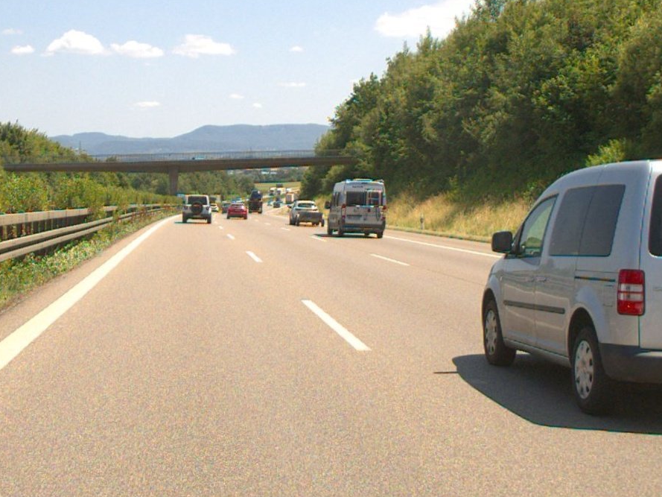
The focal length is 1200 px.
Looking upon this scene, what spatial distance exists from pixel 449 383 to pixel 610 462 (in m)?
2.98

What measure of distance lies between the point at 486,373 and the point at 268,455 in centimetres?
424

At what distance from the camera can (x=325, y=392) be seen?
9.77 meters

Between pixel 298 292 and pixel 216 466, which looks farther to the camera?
pixel 298 292

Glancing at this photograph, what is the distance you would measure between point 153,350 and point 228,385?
2148 millimetres

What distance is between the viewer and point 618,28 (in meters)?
61.2

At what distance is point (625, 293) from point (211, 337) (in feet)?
18.8

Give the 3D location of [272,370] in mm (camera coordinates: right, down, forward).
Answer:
(-531, 1038, 10770)

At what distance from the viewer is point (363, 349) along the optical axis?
40.8 feet

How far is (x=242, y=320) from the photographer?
15.2 meters

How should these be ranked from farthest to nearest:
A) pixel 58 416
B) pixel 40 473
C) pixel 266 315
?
1. pixel 266 315
2. pixel 58 416
3. pixel 40 473

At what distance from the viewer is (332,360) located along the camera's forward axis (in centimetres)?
1156

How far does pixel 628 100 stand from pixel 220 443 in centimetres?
5425

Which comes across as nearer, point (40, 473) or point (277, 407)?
point (40, 473)

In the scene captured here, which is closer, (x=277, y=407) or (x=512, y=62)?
(x=277, y=407)

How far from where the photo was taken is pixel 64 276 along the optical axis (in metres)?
22.5

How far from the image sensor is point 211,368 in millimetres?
10690

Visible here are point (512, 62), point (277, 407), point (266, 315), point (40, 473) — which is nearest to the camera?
point (40, 473)

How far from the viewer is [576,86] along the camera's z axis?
2553 inches

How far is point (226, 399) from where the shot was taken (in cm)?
910

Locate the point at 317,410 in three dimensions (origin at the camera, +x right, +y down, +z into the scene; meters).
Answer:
(-0.10, 1.12, 8.84)

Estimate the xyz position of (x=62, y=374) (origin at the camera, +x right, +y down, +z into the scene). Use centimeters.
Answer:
(-228, 103, 1012)

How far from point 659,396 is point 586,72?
55.7 metres
